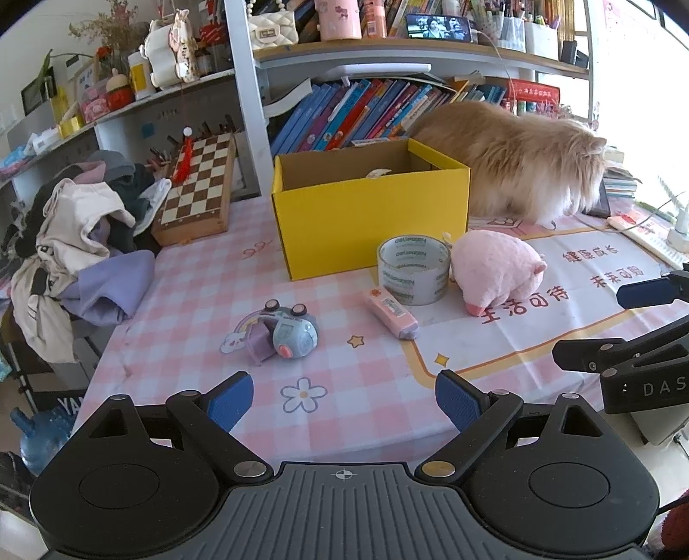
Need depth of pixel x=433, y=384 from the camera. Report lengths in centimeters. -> About 25.9 centimeters.
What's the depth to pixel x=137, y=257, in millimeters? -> About 406 millimeters.
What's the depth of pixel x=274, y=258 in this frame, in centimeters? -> About 44.9 centimeters.
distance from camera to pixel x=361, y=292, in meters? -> About 0.368 meters.
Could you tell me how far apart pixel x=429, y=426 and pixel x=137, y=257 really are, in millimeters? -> About 445 millimeters.
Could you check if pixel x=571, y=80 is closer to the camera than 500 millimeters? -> No.
